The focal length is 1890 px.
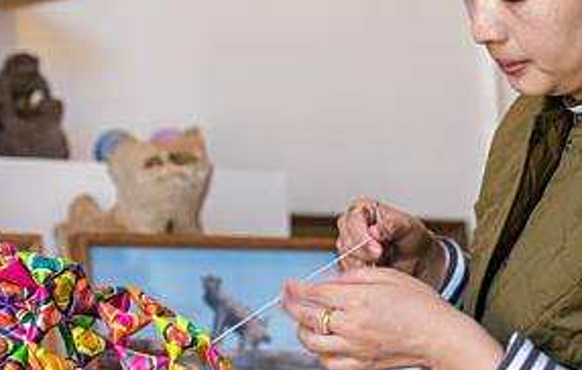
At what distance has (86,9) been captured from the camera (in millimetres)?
3177

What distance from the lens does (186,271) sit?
2712mm

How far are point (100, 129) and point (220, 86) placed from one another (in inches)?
10.0

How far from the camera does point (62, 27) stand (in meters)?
3.15

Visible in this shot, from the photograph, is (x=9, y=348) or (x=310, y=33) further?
(x=310, y=33)

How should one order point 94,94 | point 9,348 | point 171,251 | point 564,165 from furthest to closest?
point 94,94
point 171,251
point 564,165
point 9,348

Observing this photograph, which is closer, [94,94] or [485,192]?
[485,192]

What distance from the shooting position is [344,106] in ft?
11.4

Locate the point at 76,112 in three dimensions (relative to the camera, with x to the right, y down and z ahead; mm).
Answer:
(-359, -121, 3155)

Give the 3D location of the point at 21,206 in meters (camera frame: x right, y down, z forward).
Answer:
(-0.39, 0.03, 2.72)

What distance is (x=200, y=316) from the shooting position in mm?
2715

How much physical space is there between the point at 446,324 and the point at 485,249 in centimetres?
21

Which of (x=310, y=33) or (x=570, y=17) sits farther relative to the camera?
(x=310, y=33)

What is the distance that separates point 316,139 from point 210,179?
0.66 m

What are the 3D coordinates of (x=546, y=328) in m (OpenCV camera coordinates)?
(0.17, 0.10, 1.29)

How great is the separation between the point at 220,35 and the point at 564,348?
2102 mm

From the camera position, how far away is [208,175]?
2726 millimetres

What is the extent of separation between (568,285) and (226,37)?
210 cm

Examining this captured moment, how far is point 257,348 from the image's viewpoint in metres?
2.75

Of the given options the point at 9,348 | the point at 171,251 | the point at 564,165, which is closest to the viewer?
the point at 9,348

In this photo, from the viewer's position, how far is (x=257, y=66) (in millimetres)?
3367

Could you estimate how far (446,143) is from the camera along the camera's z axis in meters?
3.62

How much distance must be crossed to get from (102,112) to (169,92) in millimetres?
137
